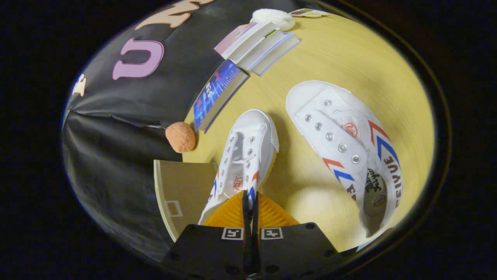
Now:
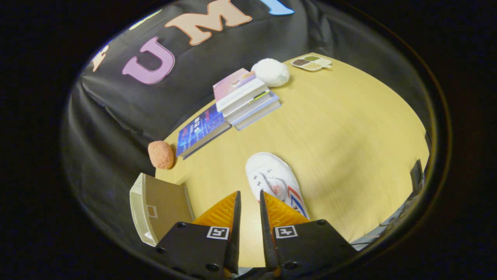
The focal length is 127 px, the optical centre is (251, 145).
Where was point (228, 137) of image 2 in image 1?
[249, 88]
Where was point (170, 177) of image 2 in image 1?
[196, 157]
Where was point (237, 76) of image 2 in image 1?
[237, 31]
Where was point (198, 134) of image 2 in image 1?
[212, 97]
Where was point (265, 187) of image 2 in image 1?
[330, 129]
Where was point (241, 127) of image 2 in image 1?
[262, 71]
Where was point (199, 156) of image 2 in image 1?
[221, 121]
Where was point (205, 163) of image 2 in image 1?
[231, 127]
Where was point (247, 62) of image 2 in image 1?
[242, 22]
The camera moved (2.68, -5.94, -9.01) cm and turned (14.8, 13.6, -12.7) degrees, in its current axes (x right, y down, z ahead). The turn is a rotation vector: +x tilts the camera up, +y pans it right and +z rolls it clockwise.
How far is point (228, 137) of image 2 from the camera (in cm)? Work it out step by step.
Match in image 1: (249, 88)
Lens distortion: too large to triangulate
Depth ≈ 39.9 cm
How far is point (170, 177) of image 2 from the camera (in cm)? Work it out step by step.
Match in image 1: (196, 157)
Lens distortion: too large to triangulate
Depth ≈ 46.6 cm
